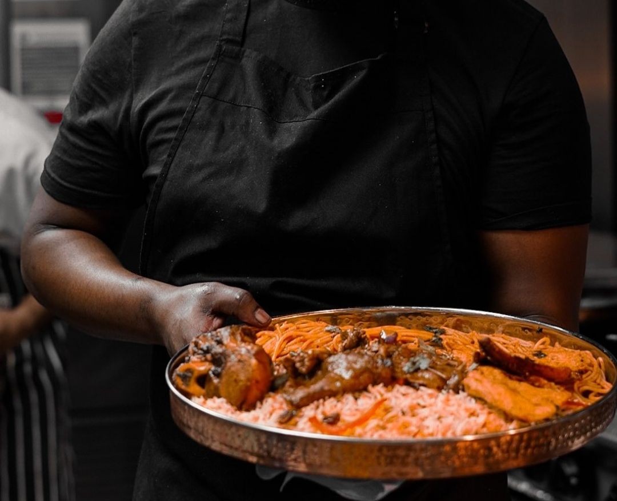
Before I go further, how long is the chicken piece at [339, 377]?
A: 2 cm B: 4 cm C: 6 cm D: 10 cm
D: 10 cm
